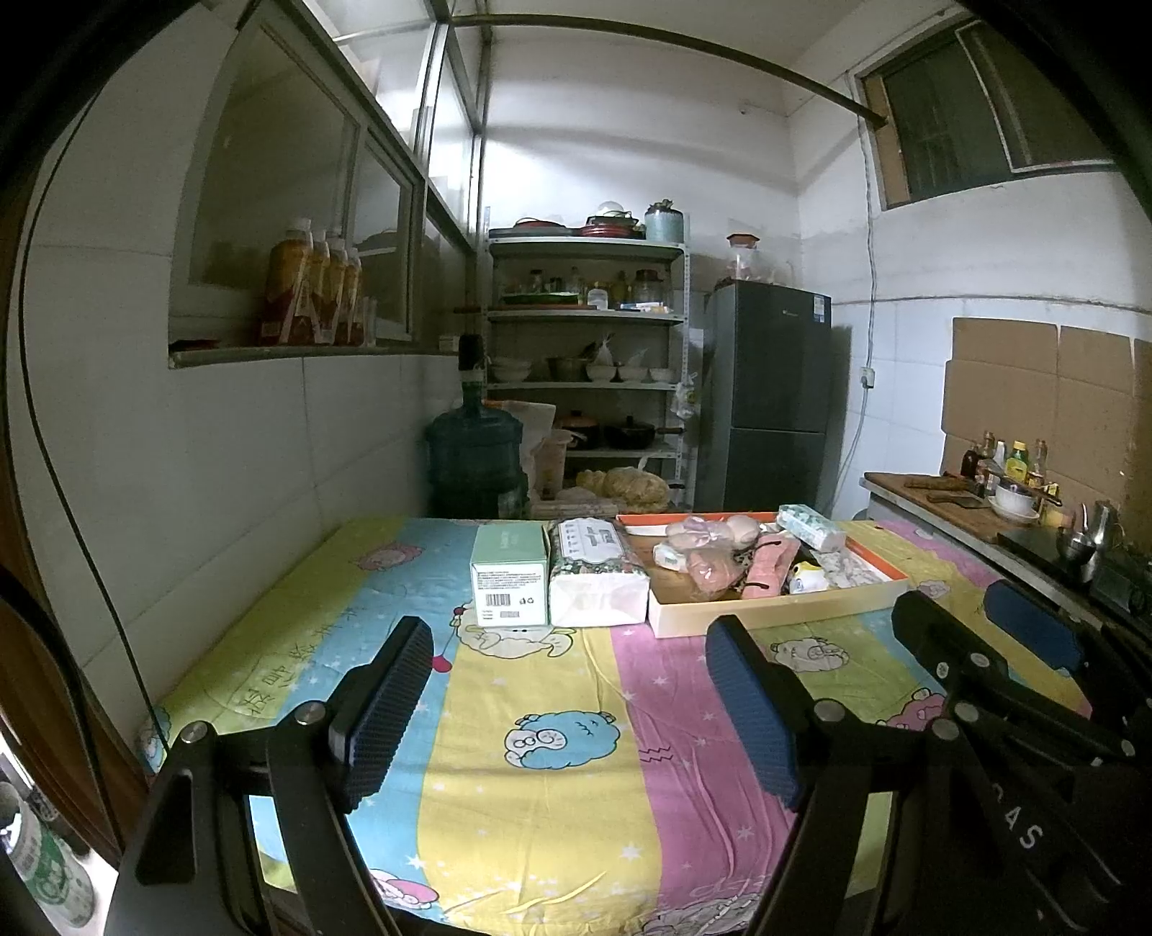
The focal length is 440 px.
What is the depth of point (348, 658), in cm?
31.9
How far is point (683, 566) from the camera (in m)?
0.467
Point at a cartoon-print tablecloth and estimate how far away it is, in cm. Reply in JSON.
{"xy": [548, 793], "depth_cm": 21.4}
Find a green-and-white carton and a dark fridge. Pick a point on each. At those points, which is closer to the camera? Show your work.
Green-and-white carton: pixel (508, 573), depth ~ 36.4 cm
Dark fridge: pixel (767, 397), depth ~ 197.2 cm
Comparison: 36.4 < 197.2
Answer: green-and-white carton
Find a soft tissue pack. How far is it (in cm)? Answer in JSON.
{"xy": [595, 573], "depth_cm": 36.5}
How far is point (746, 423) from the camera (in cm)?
201.1
